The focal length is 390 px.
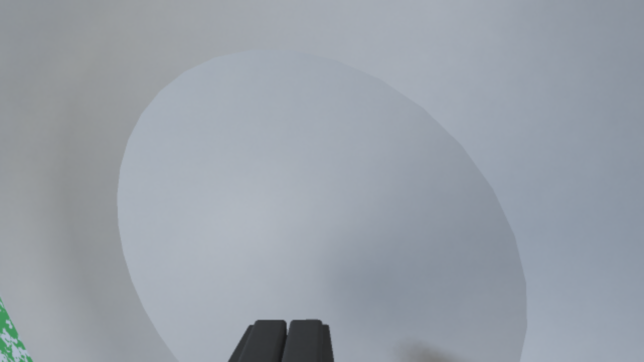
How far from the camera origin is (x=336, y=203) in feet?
0.324

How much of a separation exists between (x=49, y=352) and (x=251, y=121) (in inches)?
5.09

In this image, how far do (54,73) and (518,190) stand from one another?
0.127 metres

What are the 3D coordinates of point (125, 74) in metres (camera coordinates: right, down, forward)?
(-0.056, -0.030, 0.111)

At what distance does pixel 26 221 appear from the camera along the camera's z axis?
0.138 metres

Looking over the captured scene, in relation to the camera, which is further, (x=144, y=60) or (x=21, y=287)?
(x=21, y=287)

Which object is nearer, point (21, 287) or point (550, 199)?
point (550, 199)

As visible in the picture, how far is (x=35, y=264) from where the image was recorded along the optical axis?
5.64 inches

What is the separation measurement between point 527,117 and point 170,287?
0.122 m

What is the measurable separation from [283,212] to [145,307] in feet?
0.256

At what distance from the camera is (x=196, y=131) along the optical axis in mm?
110

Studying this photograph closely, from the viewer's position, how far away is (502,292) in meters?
0.088

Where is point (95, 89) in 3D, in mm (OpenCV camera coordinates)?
(-67, -27, 115)

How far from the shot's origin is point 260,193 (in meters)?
0.108

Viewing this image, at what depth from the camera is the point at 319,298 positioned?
0.361 ft

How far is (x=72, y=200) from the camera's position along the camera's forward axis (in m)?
0.135

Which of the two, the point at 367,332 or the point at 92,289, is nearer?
the point at 367,332
